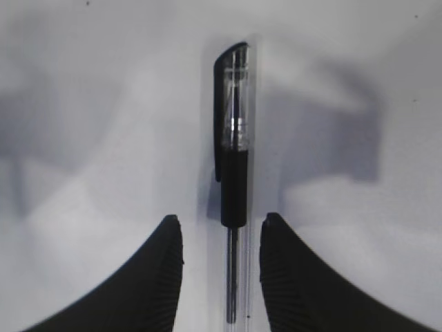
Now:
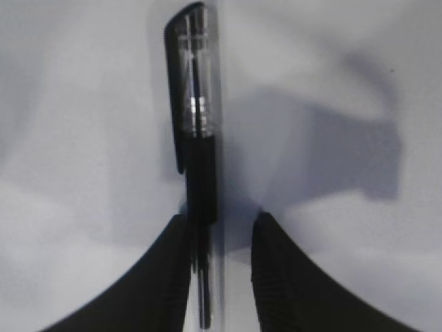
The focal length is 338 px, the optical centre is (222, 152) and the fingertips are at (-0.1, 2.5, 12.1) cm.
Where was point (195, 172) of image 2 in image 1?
[229, 181]
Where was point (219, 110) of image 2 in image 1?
[253, 127]
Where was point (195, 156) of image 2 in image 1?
[231, 167]
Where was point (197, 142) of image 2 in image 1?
[234, 154]
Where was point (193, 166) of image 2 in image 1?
[227, 175]
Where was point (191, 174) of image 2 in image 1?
[226, 183]
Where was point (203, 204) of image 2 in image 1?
[235, 207]
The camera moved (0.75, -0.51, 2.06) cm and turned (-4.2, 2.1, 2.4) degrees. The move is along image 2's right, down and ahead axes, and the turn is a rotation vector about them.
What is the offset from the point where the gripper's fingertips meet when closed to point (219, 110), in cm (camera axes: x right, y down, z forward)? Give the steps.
Same point in image 1: (253, 127)
Lens distortion: small
Without the rotation = (253, 127) rotated by (4.2, -2.1, -2.4) degrees = (239, 101)
Shift in x = 239 − 219 = 20 px
Pixels from centre = 239 − 222 = 17 px
Depth = (focal length × move right − pixels from centre × move ahead) ÷ shift = (338 × 0.75 − 17 × 2.06) ÷ 20 = (253.5 − 35.02) ÷ 20 = 218.48 ÷ 20 = 10.9 cm
Right of the camera = (x − centre x) × depth ÷ focal length = (219 − 222) × 10.9 ÷ 338 = -0.1 cm
Down from the camera = (y − centre y) × depth ÷ focal length = (110 − 152) × 10.9 ÷ 338 = -1.4 cm
From the fingertips = (right, down, depth) − fingertips = (-0.1, -1.4, 10.9) − (-0.1, 2.5, 12.1) = (0.0, -3.9, -1.2) cm
Is that point where the fingertips would close? no
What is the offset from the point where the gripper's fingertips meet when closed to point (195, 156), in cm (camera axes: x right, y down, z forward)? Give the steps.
Same point in image 1: (231, 167)
Lens distortion: small
Without the rotation = (231, 167) rotated by (4.2, -2.1, -2.4) degrees = (219, 142)
Shift in x = 219 − 195 = 24 px
Pixels from centre = 219 − 222 = -3 px
Depth = (focal length × move right − pixels from centre × move ahead) ÷ shift = (338 × 0.75 − (-3) × 2.06) ÷ 24 = (253.5 − (-6.18)) ÷ 24 = 259.68 ÷ 24 = 10.8 cm
Right of the camera = (x − centre x) × depth ÷ focal length = (195 − 222) × 10.8 ÷ 338 = -0.9 cm
Down from the camera = (y − centre y) × depth ÷ focal length = (156 − 152) × 10.8 ÷ 338 = 0.1 cm
From the fingertips = (right, down, depth) − fingertips = (-0.9, 0.1, 10.8) − (-0.1, 2.5, 12.1) = (-0.8, -2.4, -1.3) cm
Is that point where the fingertips would close? no
